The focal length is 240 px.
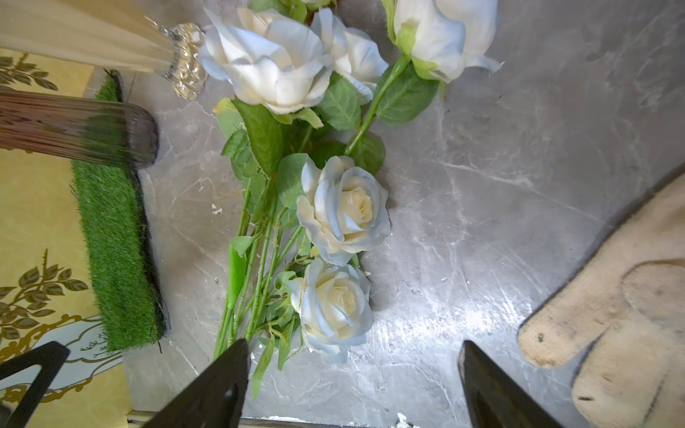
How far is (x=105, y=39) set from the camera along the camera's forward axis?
0.246 meters

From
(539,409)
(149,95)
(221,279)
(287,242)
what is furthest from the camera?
(149,95)

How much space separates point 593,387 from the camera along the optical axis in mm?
151

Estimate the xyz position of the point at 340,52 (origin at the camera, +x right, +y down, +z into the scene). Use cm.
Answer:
(-0.7, -10.9, 17.4)

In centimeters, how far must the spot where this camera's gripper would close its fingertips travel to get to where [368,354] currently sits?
16.2

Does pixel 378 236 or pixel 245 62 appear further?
pixel 378 236

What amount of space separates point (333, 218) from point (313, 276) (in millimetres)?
53

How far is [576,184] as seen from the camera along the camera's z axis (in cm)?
15.4

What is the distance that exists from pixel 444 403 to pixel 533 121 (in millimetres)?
217

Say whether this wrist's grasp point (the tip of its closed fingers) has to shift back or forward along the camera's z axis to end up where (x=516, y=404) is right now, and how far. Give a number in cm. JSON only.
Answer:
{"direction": "back", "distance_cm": 3.2}

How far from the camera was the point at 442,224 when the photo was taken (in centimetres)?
19.5

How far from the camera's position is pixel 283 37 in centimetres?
15.1

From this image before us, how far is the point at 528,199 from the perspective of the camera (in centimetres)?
16.7

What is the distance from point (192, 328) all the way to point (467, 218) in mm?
448

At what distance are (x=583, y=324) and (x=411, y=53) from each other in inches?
7.51

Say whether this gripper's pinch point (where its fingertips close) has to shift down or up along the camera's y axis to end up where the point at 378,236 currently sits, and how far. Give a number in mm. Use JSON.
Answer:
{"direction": "up", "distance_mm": 34}

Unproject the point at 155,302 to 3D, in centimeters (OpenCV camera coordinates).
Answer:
(-36.1, 15.1, 44.5)

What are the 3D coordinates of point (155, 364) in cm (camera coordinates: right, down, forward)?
(-39.6, 28.2, 48.7)

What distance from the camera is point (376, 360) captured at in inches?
9.19

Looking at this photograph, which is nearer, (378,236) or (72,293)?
(378,236)

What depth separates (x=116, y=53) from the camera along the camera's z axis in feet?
0.857

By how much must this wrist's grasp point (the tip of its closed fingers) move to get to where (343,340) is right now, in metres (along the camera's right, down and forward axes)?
(-0.006, 0.041, 0.092)

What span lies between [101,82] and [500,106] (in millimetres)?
762

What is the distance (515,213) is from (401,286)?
0.104 m

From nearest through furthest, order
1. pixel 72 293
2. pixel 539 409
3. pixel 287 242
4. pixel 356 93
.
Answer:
1. pixel 539 409
2. pixel 356 93
3. pixel 287 242
4. pixel 72 293

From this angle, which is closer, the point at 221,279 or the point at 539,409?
the point at 539,409

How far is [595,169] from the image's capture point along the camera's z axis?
0.149m
